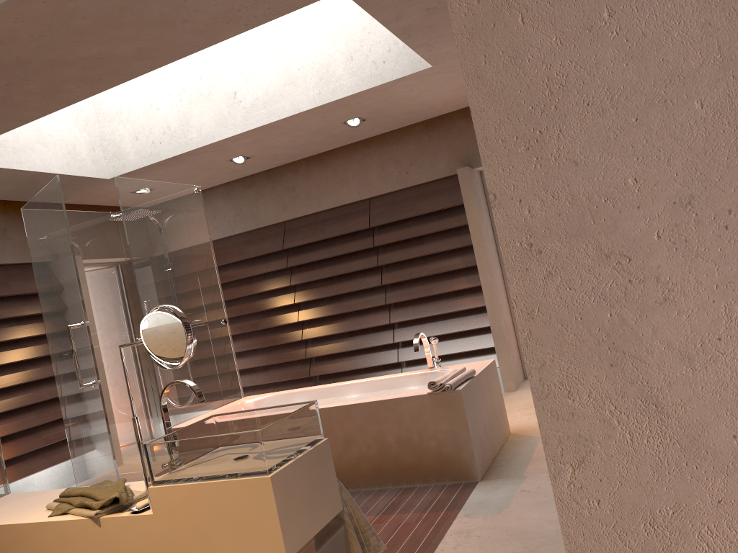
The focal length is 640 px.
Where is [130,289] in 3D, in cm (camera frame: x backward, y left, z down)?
(-536, 200, 11)

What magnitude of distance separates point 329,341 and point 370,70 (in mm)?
2922

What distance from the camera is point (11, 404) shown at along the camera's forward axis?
5.30m

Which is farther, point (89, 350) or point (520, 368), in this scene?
point (520, 368)

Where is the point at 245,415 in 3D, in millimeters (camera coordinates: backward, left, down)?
(-2123, 411, 461)

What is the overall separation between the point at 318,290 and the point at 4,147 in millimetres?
3012

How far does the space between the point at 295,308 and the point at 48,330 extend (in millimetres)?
2590

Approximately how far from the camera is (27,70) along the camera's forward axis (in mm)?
3089

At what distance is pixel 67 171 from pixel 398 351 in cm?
328

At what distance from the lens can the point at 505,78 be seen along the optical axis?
0.99 m

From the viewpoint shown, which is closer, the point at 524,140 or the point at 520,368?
the point at 524,140

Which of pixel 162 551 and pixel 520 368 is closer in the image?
pixel 162 551

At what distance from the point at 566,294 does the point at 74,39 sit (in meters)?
2.74

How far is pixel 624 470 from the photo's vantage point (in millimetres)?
954

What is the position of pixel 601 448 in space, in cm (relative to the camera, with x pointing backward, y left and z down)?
(-96, -35, 26)

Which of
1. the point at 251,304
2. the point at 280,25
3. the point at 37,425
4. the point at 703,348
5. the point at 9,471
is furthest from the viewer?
the point at 251,304

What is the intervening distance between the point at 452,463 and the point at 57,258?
2.79 metres

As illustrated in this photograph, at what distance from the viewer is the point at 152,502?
186 centimetres

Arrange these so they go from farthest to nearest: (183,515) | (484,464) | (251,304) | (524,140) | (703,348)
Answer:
(251,304) → (484,464) → (183,515) → (524,140) → (703,348)

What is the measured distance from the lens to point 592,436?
97 centimetres

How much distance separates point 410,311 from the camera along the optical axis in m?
6.08

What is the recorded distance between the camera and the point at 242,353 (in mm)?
6903

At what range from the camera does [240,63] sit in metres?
4.86
